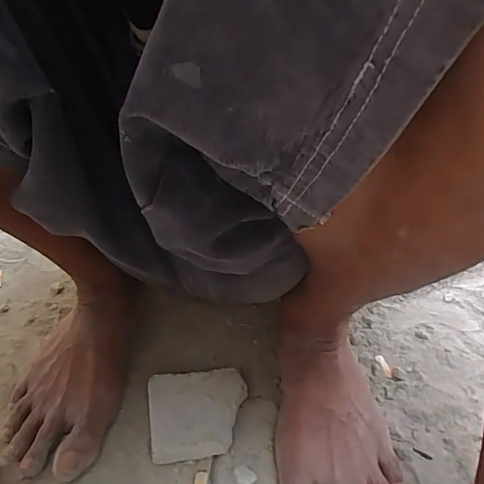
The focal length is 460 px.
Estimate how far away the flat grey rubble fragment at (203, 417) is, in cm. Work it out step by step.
Edge pixels: (147, 394), (247, 394)
True size: about 8.9 cm
Size in pixels = 247 - 147 = 100 px
Distance = focal length * true size / size in pixels = 460 * 8.9 / 100 = 40.9 cm
